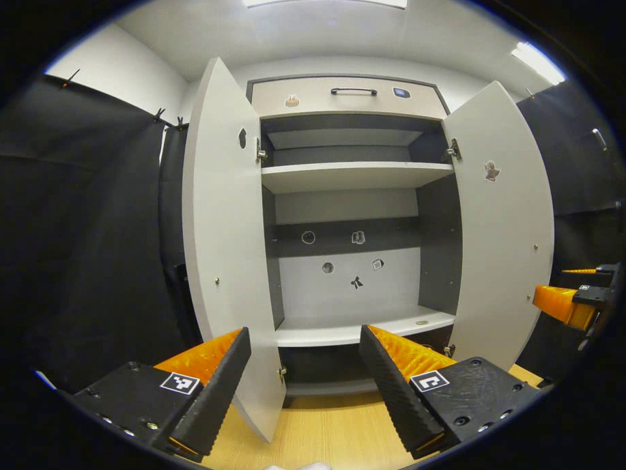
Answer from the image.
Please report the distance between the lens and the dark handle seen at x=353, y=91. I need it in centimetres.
41.1
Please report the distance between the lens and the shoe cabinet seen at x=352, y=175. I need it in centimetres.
49.0
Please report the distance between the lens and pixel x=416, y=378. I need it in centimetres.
6.5
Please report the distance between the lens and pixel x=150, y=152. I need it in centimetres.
74.3
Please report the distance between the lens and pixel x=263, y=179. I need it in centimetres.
46.5
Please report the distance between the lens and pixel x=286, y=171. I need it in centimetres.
42.1
